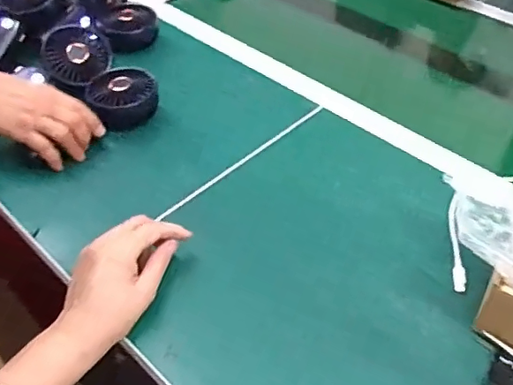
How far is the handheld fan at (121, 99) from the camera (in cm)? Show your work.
Edge pixels: (83, 99), (159, 99)
Actual size ≈ 10.1 cm
Size in pixels = 159 - 83 = 76 px
Focal length ≈ 540 px
Distance = focal length * actual size / size in pixels = 540 * 10.1 / 76 = 71.8 cm
